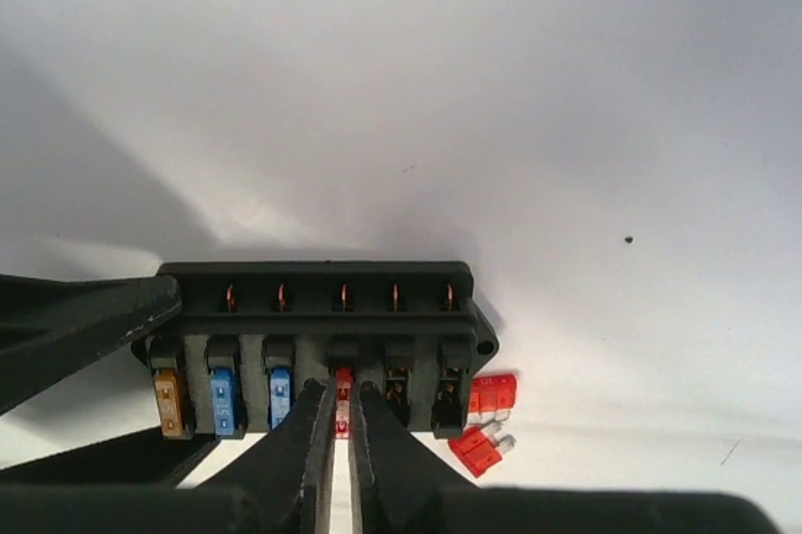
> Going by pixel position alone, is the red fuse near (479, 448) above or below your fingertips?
Below.
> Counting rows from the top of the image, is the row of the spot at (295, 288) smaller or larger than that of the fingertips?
Smaller.
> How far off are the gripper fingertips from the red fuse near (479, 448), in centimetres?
Approximately 8.0 centimetres.
